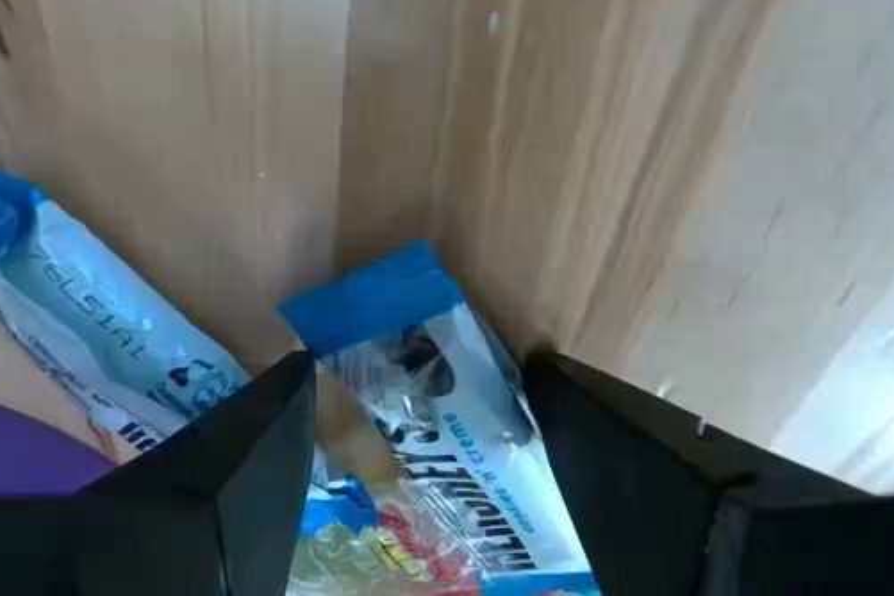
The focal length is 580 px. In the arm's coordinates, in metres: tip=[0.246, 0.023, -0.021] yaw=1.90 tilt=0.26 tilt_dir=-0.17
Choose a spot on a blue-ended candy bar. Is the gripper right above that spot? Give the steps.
Blue-ended candy bar: at (436, 407)
Spot straight below the gripper: (435, 375)
Error right in the image: about 0.000 m
Error up in the image: about 0.009 m (as if seen from straight overhead; perspective puts the point's pixel below the landing spot)
Image right, in the arm's axes = (cos(yaw), sin(yaw)) = (cos(1.90), sin(1.90)) = (-0.323, 0.946)
Image up, in the arm's axes = (-sin(yaw), cos(yaw)) = (-0.946, -0.323)
Move = error right * image right + error up * image up = 0.000 * (-0.323, 0.946) + 0.009 * (-0.946, -0.323) = (-0.009, -0.003) m
Target = tip + move = (0.246, 0.023) + (-0.009, -0.003) = (0.237, 0.020) m
Distance to move = sqrt((-0.009)^2 + (-0.003)^2) = 0.009 m
Lined up (within 0.02 m)? 0.009 < 0.02, so yes
